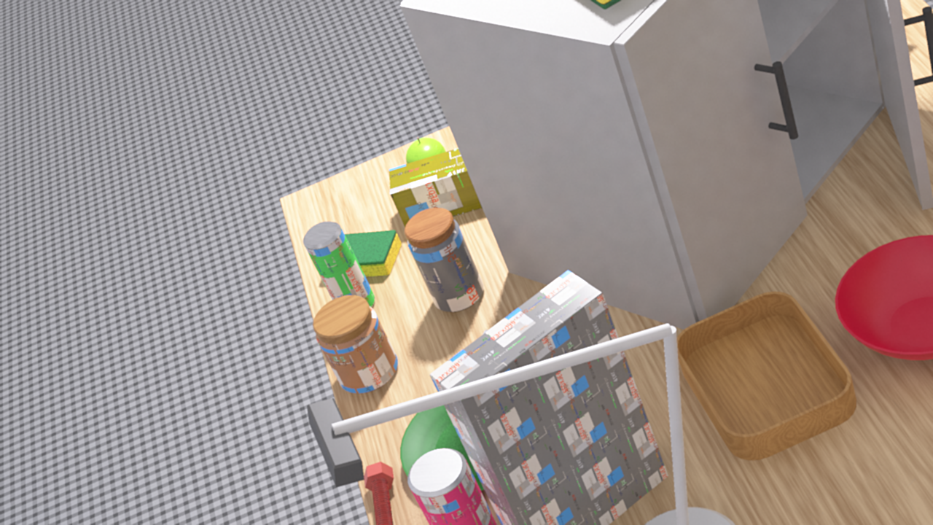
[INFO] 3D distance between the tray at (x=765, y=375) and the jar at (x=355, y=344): 0.5 m
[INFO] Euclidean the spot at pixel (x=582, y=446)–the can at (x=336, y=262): 0.5 m
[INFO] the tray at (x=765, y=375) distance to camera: 1.7 m
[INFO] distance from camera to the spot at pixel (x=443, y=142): 2.3 m
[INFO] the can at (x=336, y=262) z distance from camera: 2.0 m
